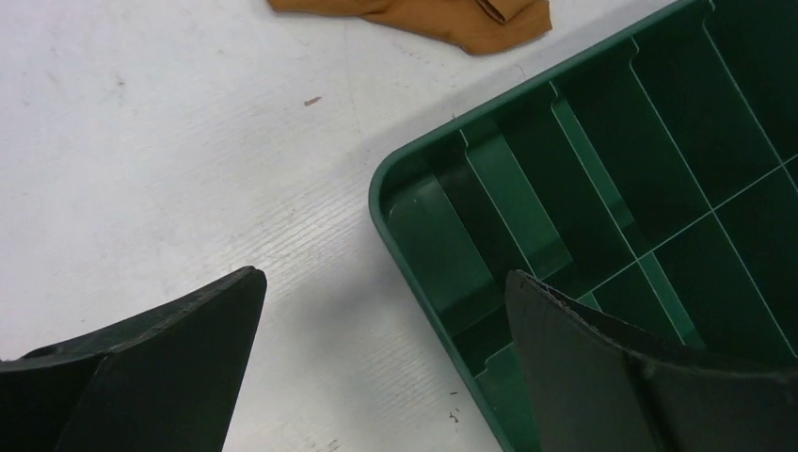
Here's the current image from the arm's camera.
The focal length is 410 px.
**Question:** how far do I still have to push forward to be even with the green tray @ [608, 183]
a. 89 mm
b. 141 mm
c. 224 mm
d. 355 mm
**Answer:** b.

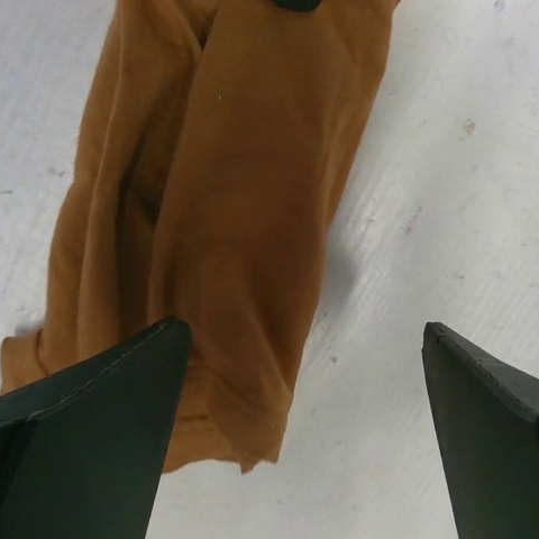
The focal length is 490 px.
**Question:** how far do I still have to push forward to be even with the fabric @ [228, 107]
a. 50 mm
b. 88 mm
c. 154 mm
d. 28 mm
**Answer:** a.

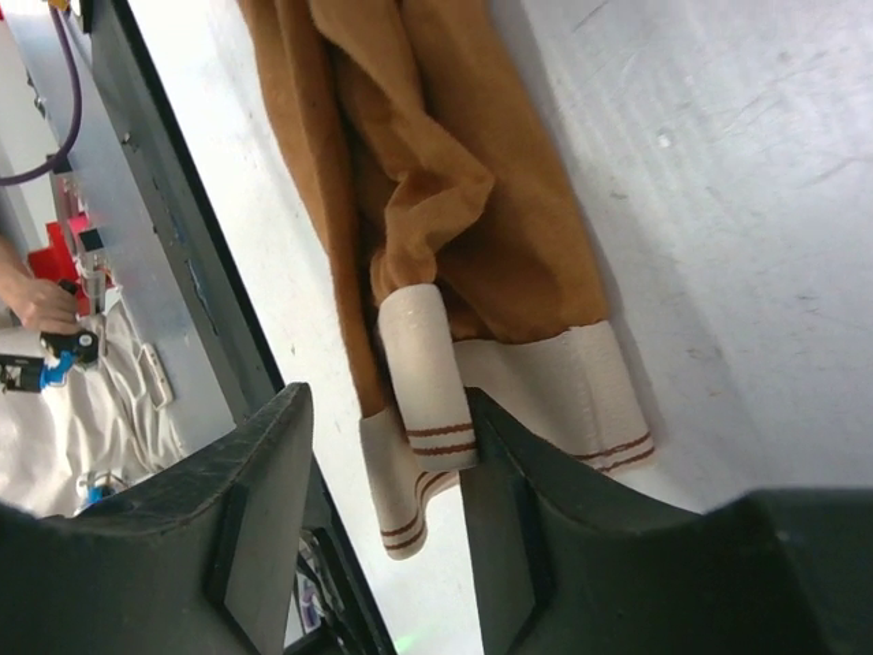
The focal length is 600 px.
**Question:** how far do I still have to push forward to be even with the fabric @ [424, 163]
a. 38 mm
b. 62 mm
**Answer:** a.

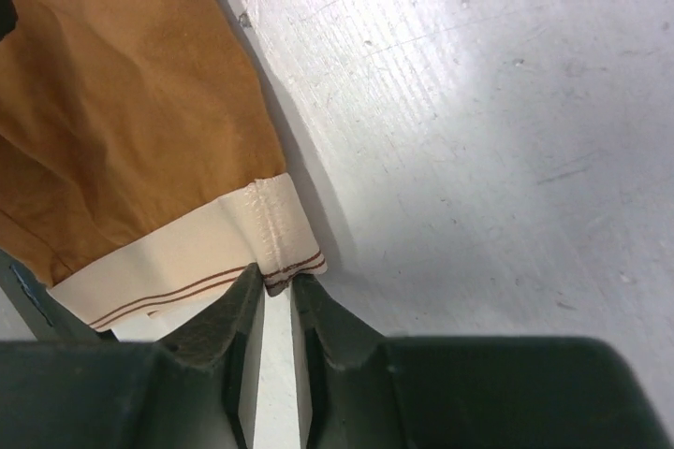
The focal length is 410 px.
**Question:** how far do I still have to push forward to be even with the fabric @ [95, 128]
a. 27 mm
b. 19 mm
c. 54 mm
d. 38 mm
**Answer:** c.

